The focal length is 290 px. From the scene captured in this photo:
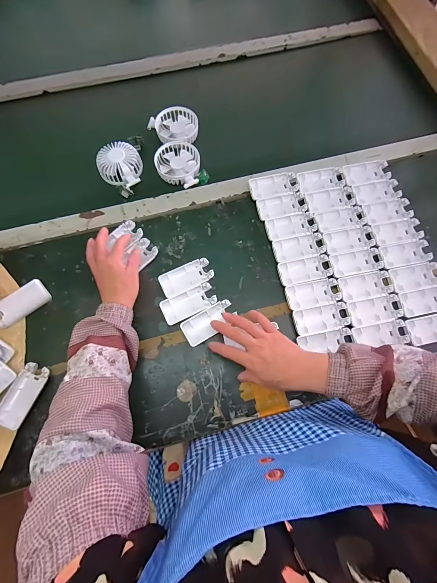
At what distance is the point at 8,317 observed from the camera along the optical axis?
479 mm

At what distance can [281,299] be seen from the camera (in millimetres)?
511

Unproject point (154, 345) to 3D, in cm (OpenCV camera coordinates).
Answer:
(-10.9, 9.3, 48.6)

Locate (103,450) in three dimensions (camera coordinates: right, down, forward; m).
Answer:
(-0.138, 0.190, 0.341)

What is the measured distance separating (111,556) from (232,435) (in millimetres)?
218

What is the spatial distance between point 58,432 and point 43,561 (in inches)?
4.71

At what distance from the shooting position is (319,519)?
0.222m

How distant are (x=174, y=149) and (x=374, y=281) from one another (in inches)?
18.44

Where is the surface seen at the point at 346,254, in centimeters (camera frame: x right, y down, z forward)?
(23.6, -6.8, 52.6)

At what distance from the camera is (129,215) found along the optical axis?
0.548 m

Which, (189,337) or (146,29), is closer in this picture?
(189,337)

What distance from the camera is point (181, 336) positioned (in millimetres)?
490

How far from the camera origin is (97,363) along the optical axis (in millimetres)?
382

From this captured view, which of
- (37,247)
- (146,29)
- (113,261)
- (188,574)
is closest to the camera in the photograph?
(188,574)

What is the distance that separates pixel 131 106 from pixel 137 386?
591 mm

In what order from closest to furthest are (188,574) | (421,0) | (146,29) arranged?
(188,574)
(421,0)
(146,29)

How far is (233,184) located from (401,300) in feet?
1.236

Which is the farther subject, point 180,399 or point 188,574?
point 180,399

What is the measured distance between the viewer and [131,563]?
0.735ft

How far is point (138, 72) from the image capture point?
676 mm

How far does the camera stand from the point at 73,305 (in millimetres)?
497

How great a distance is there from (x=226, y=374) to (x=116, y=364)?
0.176 meters

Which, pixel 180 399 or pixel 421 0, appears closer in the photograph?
pixel 180 399
